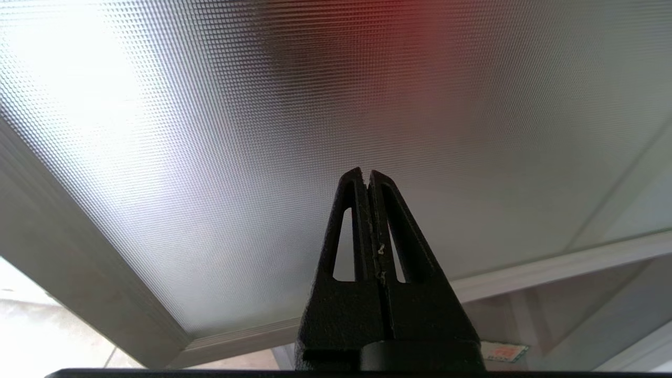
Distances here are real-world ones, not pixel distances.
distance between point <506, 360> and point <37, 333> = 1.469 m
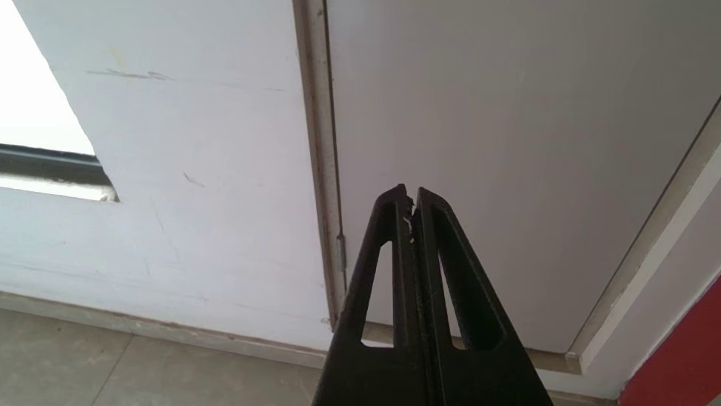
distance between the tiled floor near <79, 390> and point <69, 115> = 0.712 m
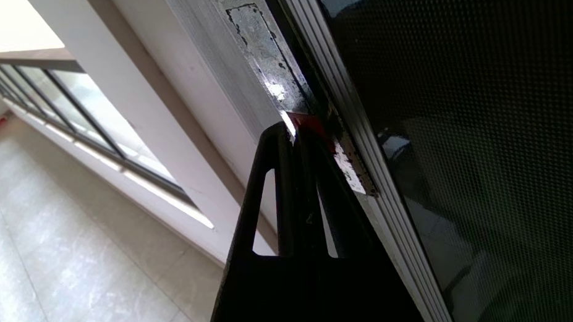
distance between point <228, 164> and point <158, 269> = 1.467 m
